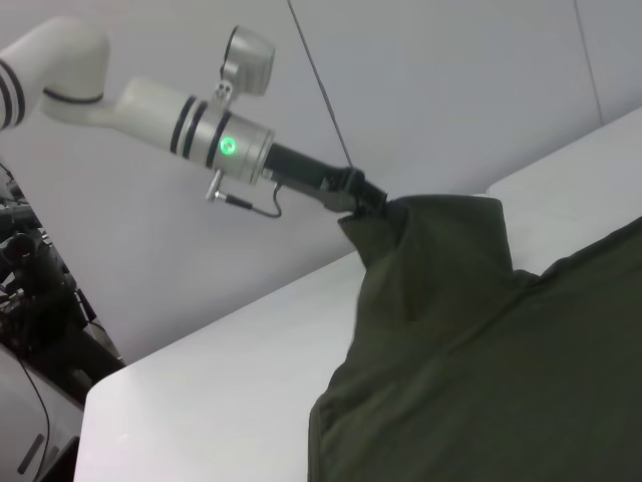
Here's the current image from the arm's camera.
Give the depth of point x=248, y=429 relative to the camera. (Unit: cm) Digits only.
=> 57.8
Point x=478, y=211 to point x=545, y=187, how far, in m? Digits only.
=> 0.235
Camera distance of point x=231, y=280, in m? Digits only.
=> 0.875
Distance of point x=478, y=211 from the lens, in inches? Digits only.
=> 24.5
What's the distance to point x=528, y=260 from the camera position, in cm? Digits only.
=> 65.3
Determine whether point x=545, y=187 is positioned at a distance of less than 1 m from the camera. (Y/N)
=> Y
